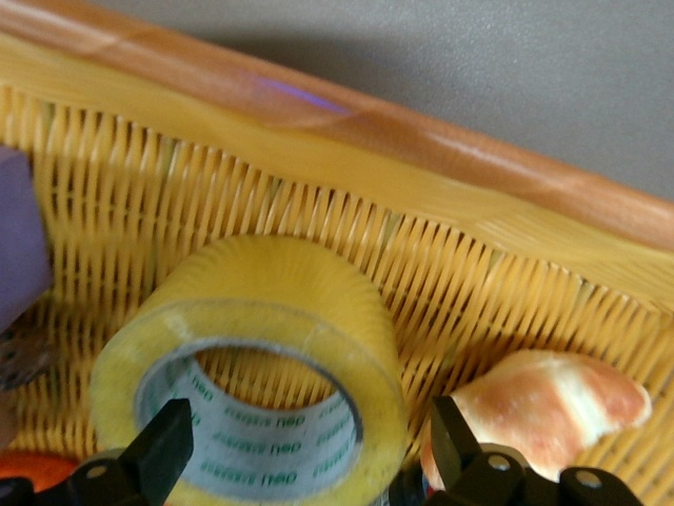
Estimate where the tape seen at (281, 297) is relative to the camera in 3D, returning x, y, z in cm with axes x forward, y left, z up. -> [12.1, 1.7, -1.3]
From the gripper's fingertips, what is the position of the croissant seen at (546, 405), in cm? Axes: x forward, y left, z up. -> [-2.7, -8.0, 0.9]
